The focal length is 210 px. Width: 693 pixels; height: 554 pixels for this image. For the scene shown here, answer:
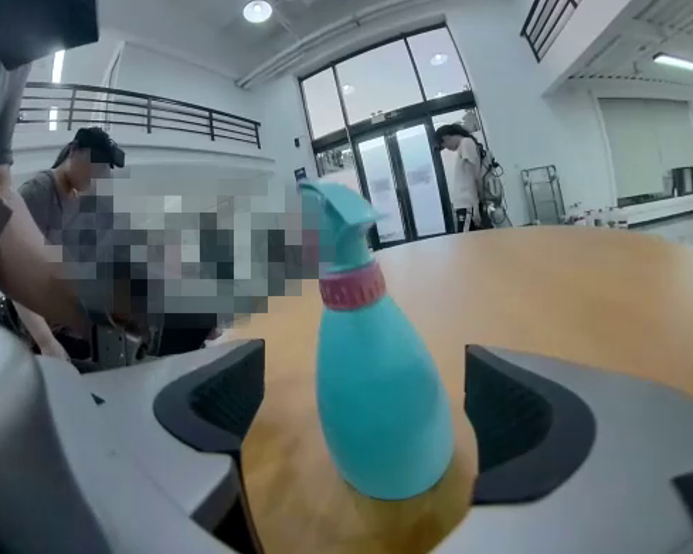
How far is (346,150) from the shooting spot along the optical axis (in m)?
3.733

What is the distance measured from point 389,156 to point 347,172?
0.878 metres

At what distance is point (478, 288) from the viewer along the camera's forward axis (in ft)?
1.054

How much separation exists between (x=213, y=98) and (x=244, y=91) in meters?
1.030

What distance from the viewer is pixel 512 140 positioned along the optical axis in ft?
7.745

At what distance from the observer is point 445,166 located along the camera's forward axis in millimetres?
3159

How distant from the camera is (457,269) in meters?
0.425

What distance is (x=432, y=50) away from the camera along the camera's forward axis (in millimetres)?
2378

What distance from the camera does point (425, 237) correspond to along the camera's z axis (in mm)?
3773

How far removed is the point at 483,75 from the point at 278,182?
4.483m

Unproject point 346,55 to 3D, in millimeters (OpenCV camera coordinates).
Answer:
(-101, -4390, 2946)

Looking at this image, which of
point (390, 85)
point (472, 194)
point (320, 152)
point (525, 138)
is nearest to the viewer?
point (472, 194)

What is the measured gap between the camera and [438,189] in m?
3.355

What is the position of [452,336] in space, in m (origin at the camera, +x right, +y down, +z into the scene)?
(0.124, 0.074, 0.235)

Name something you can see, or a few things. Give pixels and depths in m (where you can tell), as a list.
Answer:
- person [462, 183]: 1.325 m
- teal spray bottle [377, 377]

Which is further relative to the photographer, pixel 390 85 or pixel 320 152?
pixel 320 152

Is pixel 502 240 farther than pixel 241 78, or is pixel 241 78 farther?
pixel 241 78

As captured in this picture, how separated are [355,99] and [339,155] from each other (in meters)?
1.161
